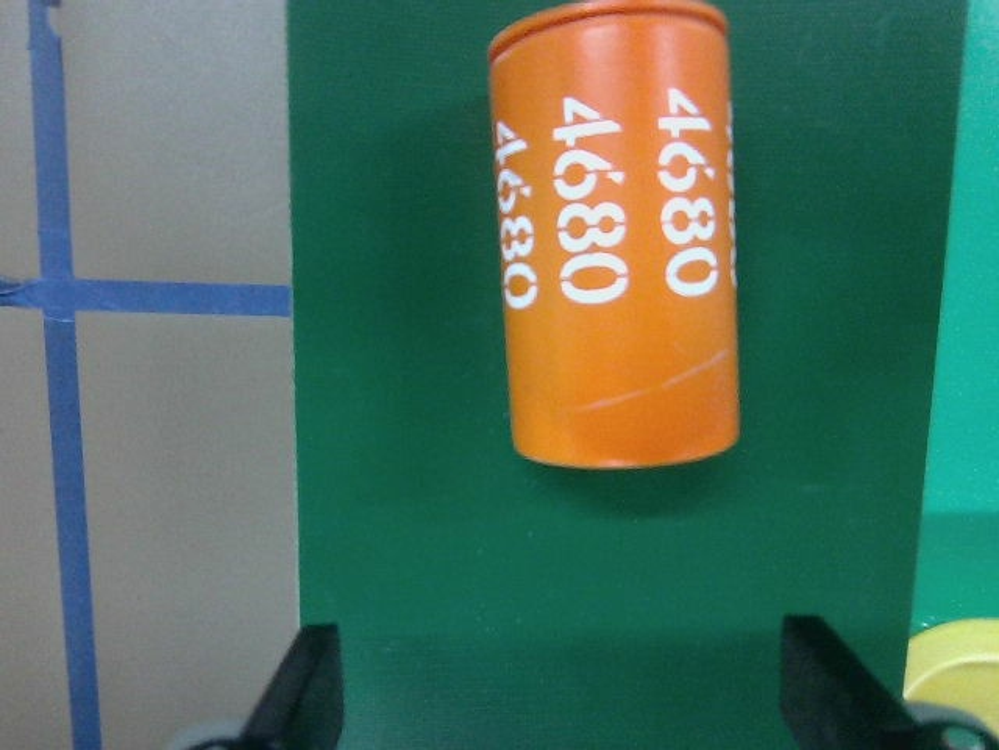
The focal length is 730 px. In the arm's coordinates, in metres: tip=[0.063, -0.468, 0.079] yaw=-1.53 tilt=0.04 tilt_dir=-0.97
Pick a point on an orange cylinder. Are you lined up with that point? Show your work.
Orange cylinder: at (612, 110)
Where the gripper would land: (549, 609)
Gap right in the picture ~ 0.008 m
Gap up in the picture ~ 0.106 m
Picture right, in the arm's axes = (cos(yaw), sin(yaw)) = (cos(-1.53), sin(-1.53)) = (0.041, -0.999)
Picture up, in the arm's axes = (-sin(yaw), cos(yaw)) = (0.999, 0.041)
Move = gap right * picture right + gap up * picture up = 0.008 * (0.041, -0.999) + 0.106 * (0.999, 0.041) = (0.106, -0.004) m
New position = tip + move = (0.063, -0.468) + (0.106, -0.004) = (0.169, -0.472) m
Length of the move = sqrt(0.106**2 + (-0.004)**2) = 0.106 m
Lined up (within 0.02 m)? 0.106 >= 0.02, so no
